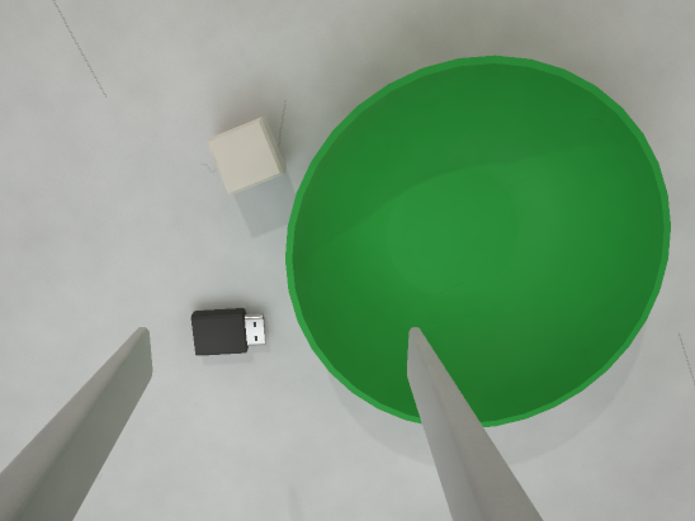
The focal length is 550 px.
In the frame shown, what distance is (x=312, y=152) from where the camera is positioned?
27.1cm

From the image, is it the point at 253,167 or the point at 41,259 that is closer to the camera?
the point at 253,167

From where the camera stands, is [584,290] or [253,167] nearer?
[253,167]

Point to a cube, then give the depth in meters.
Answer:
(246, 155), 0.243 meters

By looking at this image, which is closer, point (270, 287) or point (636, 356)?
point (270, 287)

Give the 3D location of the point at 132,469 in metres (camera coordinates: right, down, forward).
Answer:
(-0.123, 0.119, 0.315)

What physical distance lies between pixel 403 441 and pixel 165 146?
207 mm

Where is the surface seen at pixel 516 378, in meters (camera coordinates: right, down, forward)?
(0.083, 0.058, 0.276)

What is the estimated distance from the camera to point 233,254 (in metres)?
0.283

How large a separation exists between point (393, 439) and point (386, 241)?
4.63 inches

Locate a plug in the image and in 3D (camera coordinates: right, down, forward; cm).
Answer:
(226, 331), at (-6.2, 3.6, 28.4)

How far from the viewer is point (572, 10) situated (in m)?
0.260

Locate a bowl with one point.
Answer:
[480,236]

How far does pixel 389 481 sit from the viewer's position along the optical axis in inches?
12.89

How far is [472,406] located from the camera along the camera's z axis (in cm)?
27.0

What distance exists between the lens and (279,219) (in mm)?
279

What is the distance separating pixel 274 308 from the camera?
293 mm

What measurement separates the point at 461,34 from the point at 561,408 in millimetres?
210

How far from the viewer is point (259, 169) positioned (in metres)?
0.245

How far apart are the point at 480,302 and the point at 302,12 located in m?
0.168
